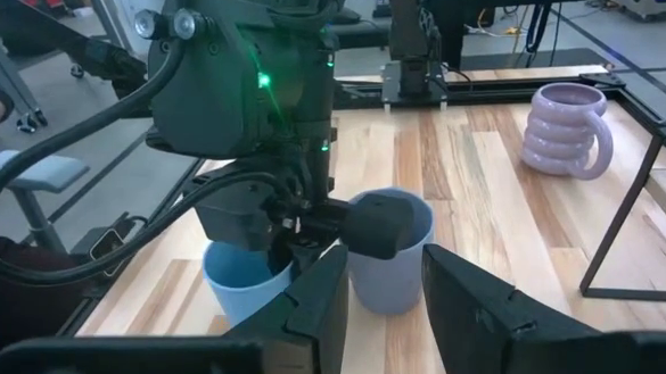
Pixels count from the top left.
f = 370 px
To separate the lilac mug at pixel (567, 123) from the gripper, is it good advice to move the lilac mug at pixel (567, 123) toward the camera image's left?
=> No.
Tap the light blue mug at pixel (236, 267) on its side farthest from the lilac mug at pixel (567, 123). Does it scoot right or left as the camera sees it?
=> Right.
